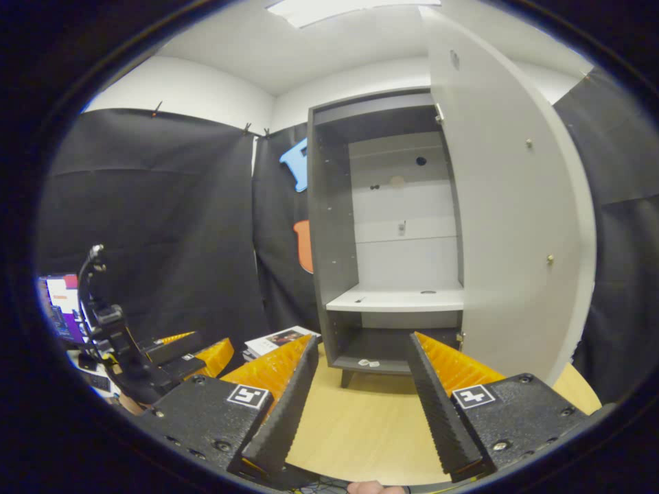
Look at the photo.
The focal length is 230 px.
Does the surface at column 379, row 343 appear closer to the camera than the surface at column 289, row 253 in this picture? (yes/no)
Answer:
yes
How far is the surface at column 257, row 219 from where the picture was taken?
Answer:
about 125.5 cm
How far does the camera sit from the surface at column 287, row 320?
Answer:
about 120.7 cm
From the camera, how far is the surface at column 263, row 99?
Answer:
about 143.4 cm
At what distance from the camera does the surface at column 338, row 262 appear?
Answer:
about 64.3 cm
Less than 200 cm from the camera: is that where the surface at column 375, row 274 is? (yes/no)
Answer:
yes
